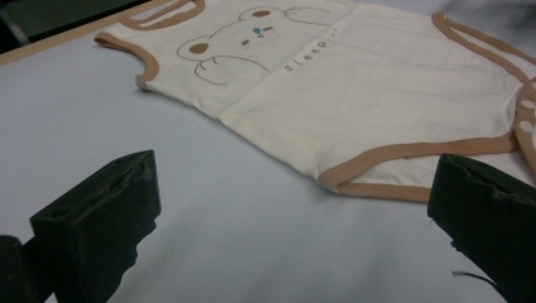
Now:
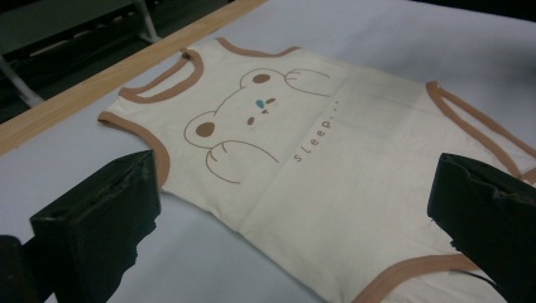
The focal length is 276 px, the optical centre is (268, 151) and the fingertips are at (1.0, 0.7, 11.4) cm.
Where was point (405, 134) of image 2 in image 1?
[405, 52]
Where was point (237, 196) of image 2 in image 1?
[221, 93]
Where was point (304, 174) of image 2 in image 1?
[293, 79]
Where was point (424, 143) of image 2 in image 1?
[425, 59]
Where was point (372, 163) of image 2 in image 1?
[366, 72]
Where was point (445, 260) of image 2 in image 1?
[438, 147]
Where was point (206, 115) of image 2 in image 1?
[201, 38]
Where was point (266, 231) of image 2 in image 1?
[245, 118]
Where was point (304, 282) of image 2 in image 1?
[278, 157]
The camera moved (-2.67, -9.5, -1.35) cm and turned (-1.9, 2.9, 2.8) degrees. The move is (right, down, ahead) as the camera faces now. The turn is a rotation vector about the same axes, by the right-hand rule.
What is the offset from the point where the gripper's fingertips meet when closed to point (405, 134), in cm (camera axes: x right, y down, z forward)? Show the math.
In image 1: (405, 52)
Lens distortion: small
Corrected for the turn = (405, 52) rotated by (1.9, -2.9, -2.8) degrees = (385, 38)
Shift in y = 38 - 134 = -96 px
Pixels from centre = 38 - 151 = -113 px
Depth = (focal length × move down - pixels from centre × move ahead) / shift = (276 × (-9.5) - (-113) × (-1.35)) / (-96) = (-2622 - 152.55) / (-96) = -2774.55 / (-96) = 28.9 cm
Right of the camera ≈ 14.5 cm
Down from the camera ≈ -1.8 cm
Offset = (right, down, depth) - fingertips = (14.5, -1.8, 28.9) - (1.0, 0.7, 11.4) = (13.5, -2.5, 17.5) cm
Would the fingertips close on that exact spot? no
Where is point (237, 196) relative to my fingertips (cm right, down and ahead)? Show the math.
In image 1: (221, 93)
Lens distortion: small
Corrected for the turn = (221, 93) rotated by (1.9, -2.9, -2.8) degrees = (203, 85)
Shift in y = 85 - 196 = -111 px
Pixels from centre = 85 - 151 = -66 px
Depth = (focal length × move down - pixels from centre × move ahead) / shift = (276 × (-9.5) - (-66) × (-1.35)) / (-111) = (-2622 - 89.1) / (-111) = -2711.1 / (-111) = 24.4 cm
Right of the camera = (x - centre x) × depth / focal length = (237 - 268) × 24.4 / 276 = -2.7 cm
Down from the camera = (y - centre y) × depth / focal length = (196 - 151) × 24.4 / 276 = 4.0 cm
Offset = (right, down, depth) - fingertips = (-2.7, 4.0, 24.4) - (1.0, 0.7, 11.4) = (-3.7, 3.3, 13.0) cm
Would the fingertips close on that exact spot? no
